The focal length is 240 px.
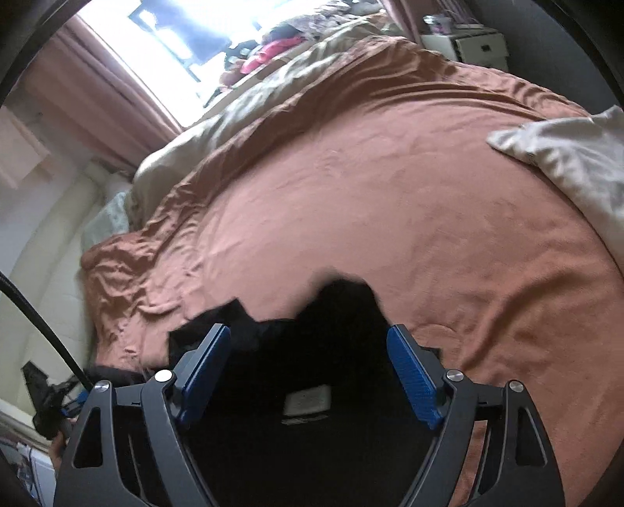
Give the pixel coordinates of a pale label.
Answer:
(308, 402)

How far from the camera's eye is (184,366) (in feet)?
0.262

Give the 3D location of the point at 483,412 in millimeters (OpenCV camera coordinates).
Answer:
(61, 52, 57)

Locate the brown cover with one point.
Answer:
(390, 195)

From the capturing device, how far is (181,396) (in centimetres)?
6.4

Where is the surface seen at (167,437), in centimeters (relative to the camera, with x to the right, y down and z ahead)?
(-3.8, 4.6, 4.4)

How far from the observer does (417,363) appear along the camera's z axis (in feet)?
0.274

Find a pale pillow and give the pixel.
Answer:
(566, 156)

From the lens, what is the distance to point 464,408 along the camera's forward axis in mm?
54

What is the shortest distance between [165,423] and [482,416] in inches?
4.06

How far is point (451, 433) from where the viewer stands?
4.6cm

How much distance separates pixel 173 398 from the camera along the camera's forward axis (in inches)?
2.52

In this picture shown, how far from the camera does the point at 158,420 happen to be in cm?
4.9

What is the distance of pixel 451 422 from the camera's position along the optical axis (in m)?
0.050

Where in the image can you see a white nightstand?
[468,47]
